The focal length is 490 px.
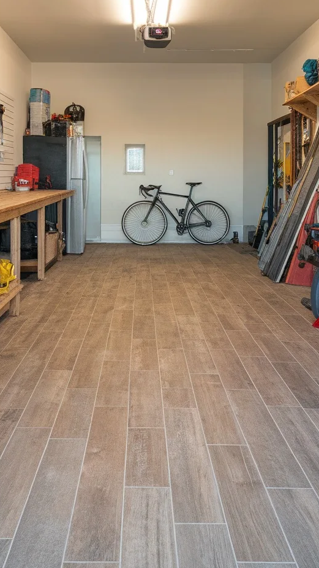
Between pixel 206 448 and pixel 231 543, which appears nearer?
pixel 231 543

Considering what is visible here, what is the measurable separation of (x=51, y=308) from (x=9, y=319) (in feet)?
1.51

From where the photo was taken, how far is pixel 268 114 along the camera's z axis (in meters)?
8.73

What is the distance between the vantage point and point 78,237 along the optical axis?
24.6 ft

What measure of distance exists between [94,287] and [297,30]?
14.7ft

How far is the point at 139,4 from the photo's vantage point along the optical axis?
212 inches

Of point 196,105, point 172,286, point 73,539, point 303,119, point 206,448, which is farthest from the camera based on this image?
point 196,105

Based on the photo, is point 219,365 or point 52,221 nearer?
point 219,365

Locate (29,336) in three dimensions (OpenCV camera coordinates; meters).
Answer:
(-0.95, 0.38, 3.58)

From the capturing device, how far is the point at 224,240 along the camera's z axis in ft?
29.7

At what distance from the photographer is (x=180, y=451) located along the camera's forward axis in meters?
2.09

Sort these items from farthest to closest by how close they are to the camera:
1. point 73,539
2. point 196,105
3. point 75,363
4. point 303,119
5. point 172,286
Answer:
point 196,105 > point 303,119 > point 172,286 > point 75,363 > point 73,539

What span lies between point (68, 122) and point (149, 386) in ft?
19.1

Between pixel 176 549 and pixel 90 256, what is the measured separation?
19.9 ft

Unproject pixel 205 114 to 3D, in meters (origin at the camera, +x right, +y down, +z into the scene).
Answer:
(0.82, -3.03, 8.59)

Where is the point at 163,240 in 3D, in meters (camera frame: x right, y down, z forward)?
(0.06, -0.80, 9.01)

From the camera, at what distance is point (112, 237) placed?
29.5ft

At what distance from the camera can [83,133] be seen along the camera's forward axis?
8.44 m

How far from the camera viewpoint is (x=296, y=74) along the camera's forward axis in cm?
705

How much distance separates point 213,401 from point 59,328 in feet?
5.36

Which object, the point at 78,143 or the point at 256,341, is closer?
the point at 256,341

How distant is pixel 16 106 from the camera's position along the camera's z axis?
7103mm

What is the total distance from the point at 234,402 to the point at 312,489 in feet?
2.46
